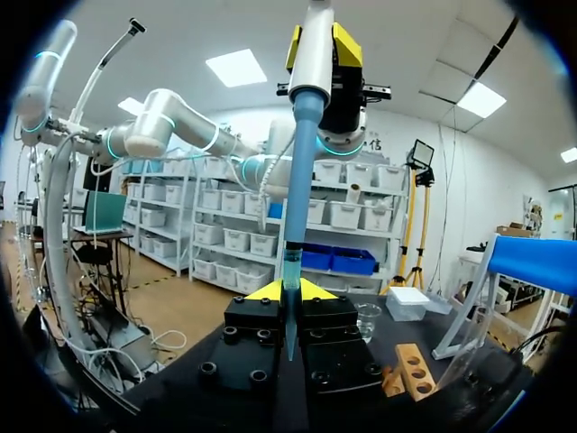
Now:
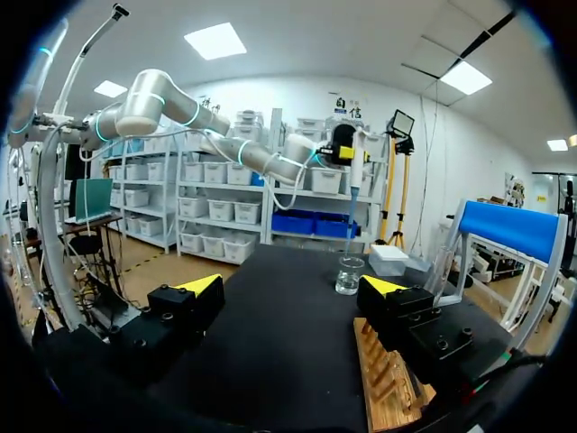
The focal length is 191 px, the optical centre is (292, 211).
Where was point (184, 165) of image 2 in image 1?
[202, 191]
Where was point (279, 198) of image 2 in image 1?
hidden
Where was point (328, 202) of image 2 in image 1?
[346, 237]
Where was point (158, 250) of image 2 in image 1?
[169, 272]
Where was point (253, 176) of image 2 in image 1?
[271, 207]
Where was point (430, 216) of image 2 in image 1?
[450, 249]
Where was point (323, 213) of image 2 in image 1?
[340, 248]
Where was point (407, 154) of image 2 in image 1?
[427, 186]
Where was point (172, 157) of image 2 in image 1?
[191, 182]
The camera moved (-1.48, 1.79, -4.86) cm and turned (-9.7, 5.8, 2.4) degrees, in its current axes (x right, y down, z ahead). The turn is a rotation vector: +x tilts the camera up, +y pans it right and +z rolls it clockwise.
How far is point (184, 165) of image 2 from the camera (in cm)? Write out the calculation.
Same point in image 1: (202, 191)
Lens distortion: too large to triangulate
Estimated depth ~ 208.6 cm
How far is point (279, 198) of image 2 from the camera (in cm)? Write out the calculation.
Same point in image 1: hidden, so can't triangulate
Estimated depth ~ 241.2 cm
